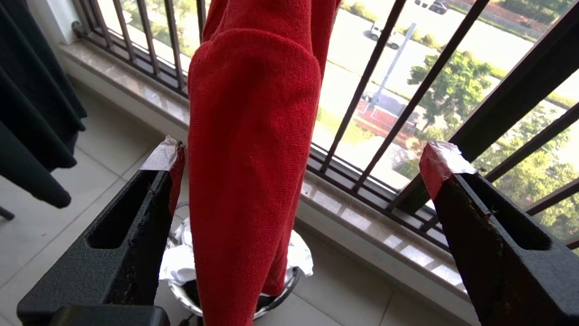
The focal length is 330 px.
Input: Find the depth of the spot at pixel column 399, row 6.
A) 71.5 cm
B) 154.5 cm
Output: A
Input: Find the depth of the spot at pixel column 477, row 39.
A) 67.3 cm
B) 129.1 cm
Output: A
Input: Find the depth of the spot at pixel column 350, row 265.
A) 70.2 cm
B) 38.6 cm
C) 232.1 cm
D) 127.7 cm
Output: D
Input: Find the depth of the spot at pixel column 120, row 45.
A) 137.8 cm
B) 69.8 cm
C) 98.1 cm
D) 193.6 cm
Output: A
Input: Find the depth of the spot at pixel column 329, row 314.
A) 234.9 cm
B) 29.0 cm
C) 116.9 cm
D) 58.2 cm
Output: C
